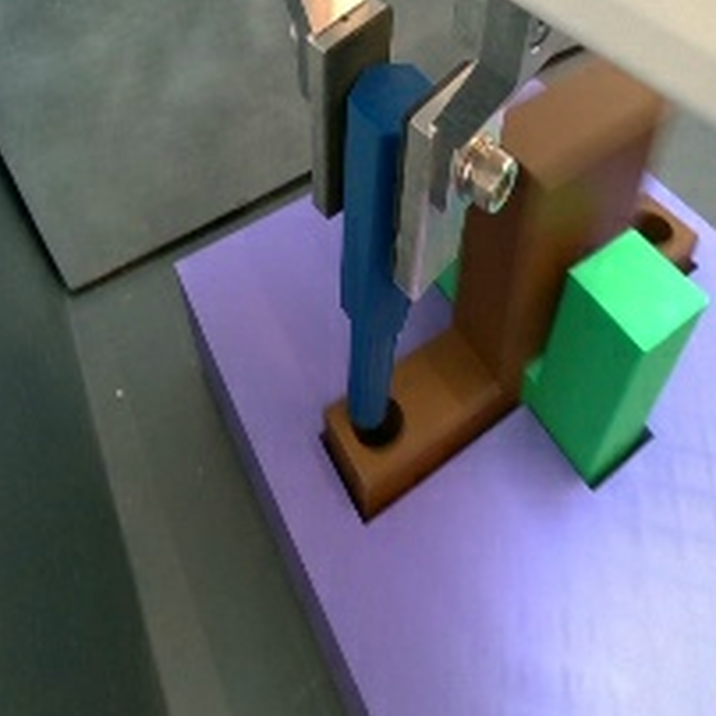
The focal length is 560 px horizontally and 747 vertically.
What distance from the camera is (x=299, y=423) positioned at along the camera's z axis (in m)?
0.214

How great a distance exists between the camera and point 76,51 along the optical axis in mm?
310

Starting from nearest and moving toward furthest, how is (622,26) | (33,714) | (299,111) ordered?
(622,26) < (33,714) < (299,111)

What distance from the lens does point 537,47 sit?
3.83 inches

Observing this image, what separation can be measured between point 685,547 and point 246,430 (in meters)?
0.157

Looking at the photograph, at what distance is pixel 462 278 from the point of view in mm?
209

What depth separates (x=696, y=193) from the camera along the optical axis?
364 millimetres

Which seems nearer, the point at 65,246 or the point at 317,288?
the point at 317,288

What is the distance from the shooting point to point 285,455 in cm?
20.8

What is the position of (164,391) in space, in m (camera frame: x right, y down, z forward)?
(-0.101, 0.013, 0.289)

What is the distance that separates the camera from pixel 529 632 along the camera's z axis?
0.176 meters

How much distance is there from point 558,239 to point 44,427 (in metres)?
0.209

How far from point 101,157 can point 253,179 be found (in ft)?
0.297

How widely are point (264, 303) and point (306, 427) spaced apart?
0.054 m

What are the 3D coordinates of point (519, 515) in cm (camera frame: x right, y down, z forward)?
(5.6, 4.1, 19.5)

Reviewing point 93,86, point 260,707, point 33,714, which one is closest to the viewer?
point 33,714

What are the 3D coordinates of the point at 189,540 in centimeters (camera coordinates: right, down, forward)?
(-7.5, 6.1, 24.9)

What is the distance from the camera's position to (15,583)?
17.0cm

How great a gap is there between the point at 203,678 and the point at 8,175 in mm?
252

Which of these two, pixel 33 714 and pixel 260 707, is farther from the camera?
pixel 260 707

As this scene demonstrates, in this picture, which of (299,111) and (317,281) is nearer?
(317,281)

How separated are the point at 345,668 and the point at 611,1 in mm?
158

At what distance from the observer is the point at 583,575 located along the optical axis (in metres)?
0.185
